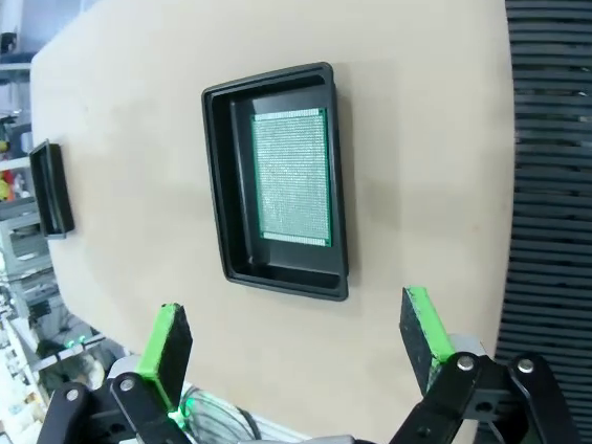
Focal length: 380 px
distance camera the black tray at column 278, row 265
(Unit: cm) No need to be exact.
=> 37 centimetres, roughly.
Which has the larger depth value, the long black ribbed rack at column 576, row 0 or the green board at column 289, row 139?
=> Probably the green board.
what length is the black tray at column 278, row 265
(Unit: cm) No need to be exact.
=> I'd put the black tray at column 278, row 265 at 19 centimetres.
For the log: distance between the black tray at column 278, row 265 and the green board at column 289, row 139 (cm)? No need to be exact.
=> It's about 12 centimetres.
